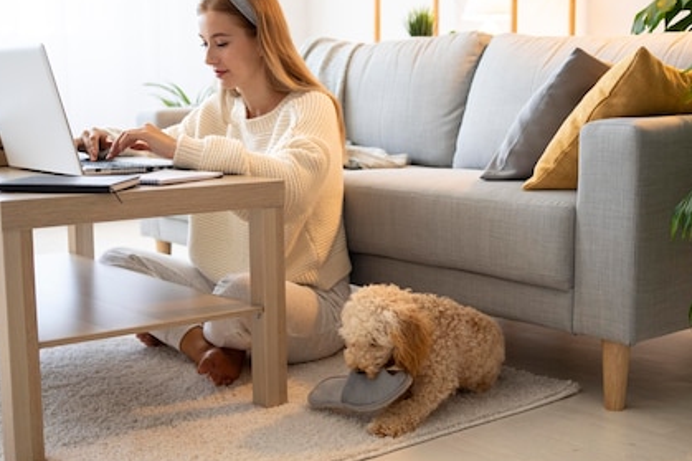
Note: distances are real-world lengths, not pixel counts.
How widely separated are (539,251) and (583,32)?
2.29 m

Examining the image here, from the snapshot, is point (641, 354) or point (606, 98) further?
point (641, 354)

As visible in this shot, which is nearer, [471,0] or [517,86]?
[517,86]

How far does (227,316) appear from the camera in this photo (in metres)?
1.99

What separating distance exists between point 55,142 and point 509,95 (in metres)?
1.37

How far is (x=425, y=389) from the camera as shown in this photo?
1979 mm

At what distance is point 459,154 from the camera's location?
3009 mm

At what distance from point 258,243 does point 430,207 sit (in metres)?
0.53

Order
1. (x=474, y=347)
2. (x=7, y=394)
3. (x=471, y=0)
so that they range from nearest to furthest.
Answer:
(x=7, y=394) → (x=474, y=347) → (x=471, y=0)

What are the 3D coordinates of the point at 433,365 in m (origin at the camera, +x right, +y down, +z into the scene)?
(0.16, 0.25, 1.98)

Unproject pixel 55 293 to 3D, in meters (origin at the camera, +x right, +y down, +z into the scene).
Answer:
(-0.59, 0.13, 2.17)

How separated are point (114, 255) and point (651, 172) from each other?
50.9 inches

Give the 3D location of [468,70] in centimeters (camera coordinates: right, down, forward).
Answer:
(37, -48, 315)

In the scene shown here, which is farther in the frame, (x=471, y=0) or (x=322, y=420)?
(x=471, y=0)

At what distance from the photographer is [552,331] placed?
2.80 metres

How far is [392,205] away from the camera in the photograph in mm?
2495

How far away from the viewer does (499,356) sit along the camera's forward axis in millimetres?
2155

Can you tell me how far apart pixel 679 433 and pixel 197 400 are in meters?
0.94

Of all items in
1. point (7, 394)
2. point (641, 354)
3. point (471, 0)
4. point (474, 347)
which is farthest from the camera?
point (471, 0)

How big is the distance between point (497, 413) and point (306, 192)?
59 cm

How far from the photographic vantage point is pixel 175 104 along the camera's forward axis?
5.10 m

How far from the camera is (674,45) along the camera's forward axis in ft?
8.30

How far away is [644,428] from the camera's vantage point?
1984 millimetres
